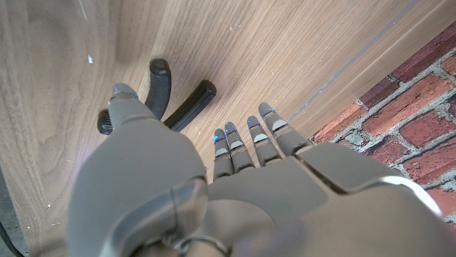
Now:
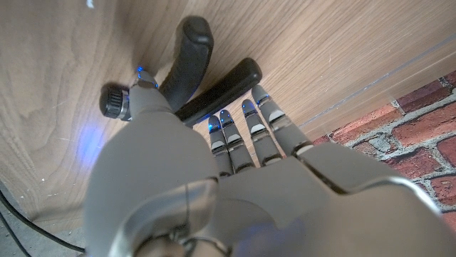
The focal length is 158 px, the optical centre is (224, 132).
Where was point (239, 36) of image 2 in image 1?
[192, 66]
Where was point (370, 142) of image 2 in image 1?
[346, 139]
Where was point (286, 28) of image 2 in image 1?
[226, 57]
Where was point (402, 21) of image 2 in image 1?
[316, 39]
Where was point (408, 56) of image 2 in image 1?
[341, 62]
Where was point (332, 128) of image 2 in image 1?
[311, 131]
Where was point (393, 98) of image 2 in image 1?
[356, 97]
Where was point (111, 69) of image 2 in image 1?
[105, 99]
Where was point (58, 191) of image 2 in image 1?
[61, 219]
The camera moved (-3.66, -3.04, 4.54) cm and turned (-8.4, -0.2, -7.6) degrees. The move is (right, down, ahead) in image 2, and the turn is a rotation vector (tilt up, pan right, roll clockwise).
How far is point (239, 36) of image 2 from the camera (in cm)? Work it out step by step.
Same point in image 1: (192, 66)
Lens distortion: small, but non-square pixels can throw off triangulation
Depth ~ 12.8 cm
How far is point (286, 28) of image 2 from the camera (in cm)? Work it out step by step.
Same point in image 1: (226, 57)
Lens distortion: small, but non-square pixels can throw off triangulation
Depth ~ 13.6 cm
